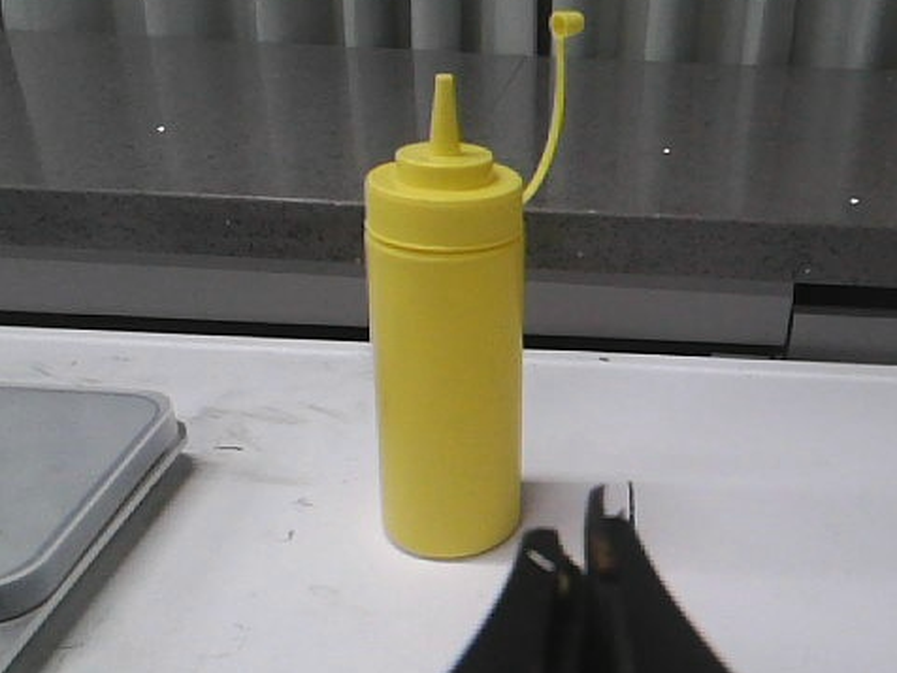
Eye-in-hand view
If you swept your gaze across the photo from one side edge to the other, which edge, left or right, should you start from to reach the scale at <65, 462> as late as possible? Right.
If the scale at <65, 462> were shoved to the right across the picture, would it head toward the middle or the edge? The middle.
